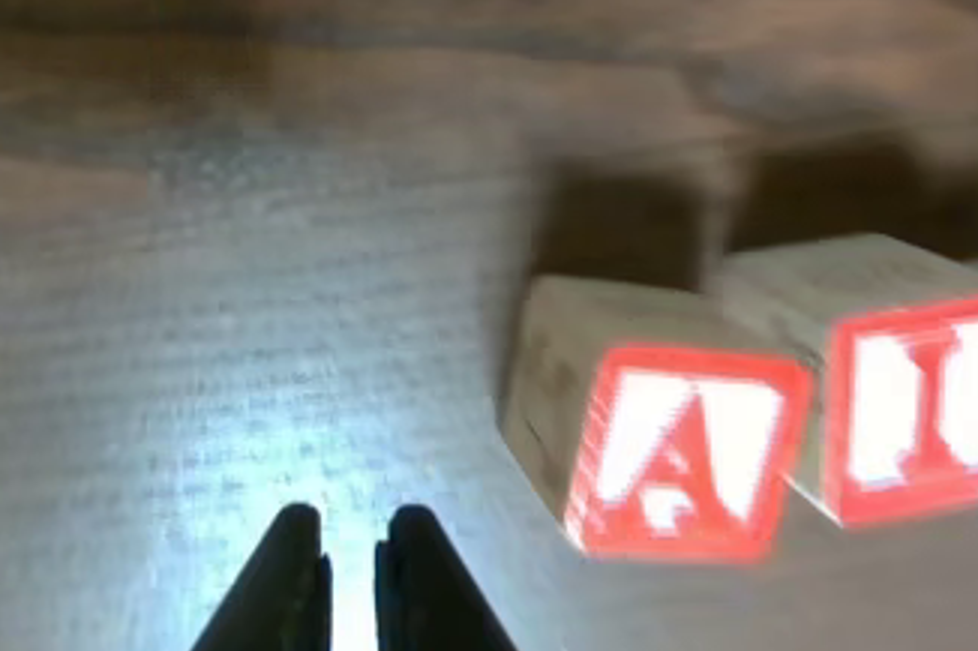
Prompt: Determine whether the cube @ (655, 397) is narrower than 20 millimetres.
Response: no

